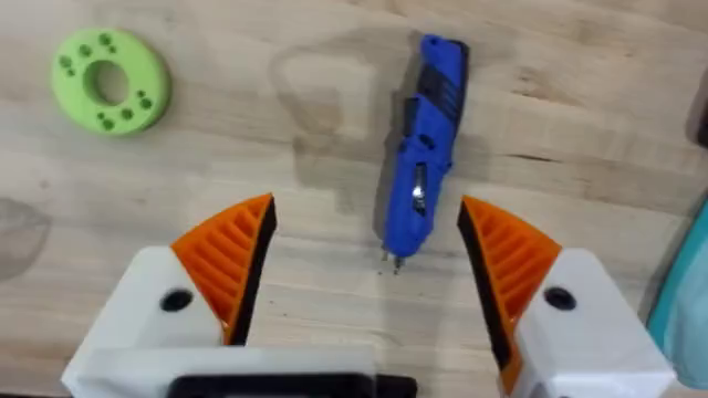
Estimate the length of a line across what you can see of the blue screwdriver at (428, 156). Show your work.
Real span ~ 5.1 cm
Edges: (398, 150), (451, 161)
Apparent span = sqrt((451 - 398)**2 + (161 - 150)**2) = 54 px
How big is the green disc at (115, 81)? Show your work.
Real span ~ 9.3 cm
Edges: (52, 81), (169, 81)
Apparent span = 169 - 52 = 117 px
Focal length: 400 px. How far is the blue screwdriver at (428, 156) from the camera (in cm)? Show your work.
Depth = focal length * real span / apparent span = 400 * 5.1 / 54 = 37.8 cm
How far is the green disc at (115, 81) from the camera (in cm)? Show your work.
Depth = focal length * real span / apparent span = 400 * 9.3 / 117 = 31.8 cm
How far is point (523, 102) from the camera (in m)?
0.399
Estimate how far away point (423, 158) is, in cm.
36.1
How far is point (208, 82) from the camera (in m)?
0.367
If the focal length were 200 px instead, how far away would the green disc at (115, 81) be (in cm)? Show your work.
Depth = focal length * real span / apparent span = 200 * 9.3 / 117 = 15.9 cm
